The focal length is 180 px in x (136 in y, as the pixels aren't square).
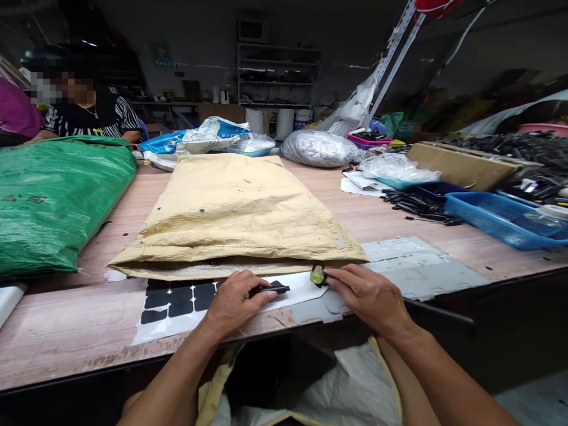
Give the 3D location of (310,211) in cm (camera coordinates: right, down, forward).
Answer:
(6.5, -0.7, 51.2)

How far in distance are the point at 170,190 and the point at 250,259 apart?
0.369 m

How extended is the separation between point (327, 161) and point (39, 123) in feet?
8.116

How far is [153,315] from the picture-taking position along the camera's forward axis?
0.277 m

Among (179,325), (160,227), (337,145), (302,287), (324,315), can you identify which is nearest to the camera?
(179,325)

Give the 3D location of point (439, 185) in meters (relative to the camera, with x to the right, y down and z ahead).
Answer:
(0.614, -0.146, 0.862)

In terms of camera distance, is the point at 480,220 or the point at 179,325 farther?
the point at 480,220

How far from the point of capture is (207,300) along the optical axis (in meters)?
0.316

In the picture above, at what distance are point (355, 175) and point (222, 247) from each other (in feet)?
2.610

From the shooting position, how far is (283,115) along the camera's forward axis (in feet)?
11.929

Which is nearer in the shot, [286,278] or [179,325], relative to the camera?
[179,325]

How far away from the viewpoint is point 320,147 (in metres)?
0.928

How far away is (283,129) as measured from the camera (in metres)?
3.736

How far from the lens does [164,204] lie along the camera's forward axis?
0.450m

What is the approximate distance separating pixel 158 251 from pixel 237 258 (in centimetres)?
15.9

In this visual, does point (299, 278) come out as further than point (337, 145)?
No

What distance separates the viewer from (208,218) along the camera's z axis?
0.454 meters

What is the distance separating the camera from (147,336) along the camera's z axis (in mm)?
250

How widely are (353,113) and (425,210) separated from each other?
3.156 ft

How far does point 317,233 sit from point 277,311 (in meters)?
0.237

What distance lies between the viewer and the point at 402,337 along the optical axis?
27.1cm

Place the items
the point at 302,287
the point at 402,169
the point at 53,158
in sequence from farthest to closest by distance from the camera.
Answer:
the point at 402,169 → the point at 53,158 → the point at 302,287

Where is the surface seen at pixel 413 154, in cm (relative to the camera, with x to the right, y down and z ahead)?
(55.9, -34.3, 92.5)
